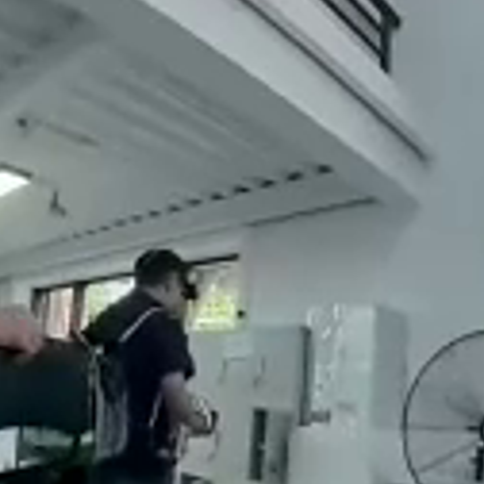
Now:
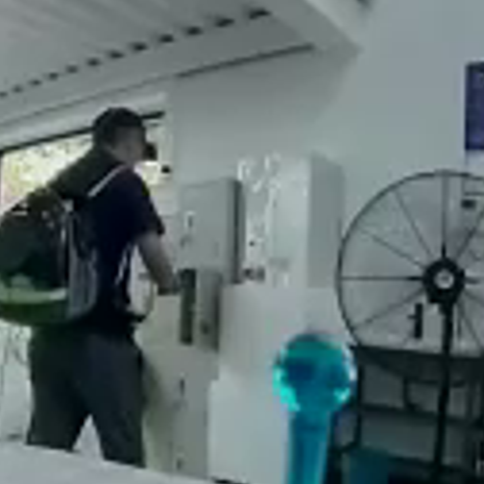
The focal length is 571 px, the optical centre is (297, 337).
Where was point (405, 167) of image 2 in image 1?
[465, 324]
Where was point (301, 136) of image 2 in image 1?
[366, 286]
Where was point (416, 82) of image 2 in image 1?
[474, 236]
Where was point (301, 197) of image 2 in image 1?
[367, 345]
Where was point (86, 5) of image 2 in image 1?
[171, 162]
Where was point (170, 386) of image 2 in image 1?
out of view
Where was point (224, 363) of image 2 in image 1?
out of view
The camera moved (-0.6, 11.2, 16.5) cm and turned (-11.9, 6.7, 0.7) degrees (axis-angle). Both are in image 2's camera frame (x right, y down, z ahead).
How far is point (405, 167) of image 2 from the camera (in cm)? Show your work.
Match in image 1: (465, 324)
Lens distortion: too large to triangulate
Depth by eye ≈ 283.4 cm
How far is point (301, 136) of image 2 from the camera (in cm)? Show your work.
Match in image 1: (366, 286)
Lens distortion: too large to triangulate
Depth by eye ≈ 313.6 cm
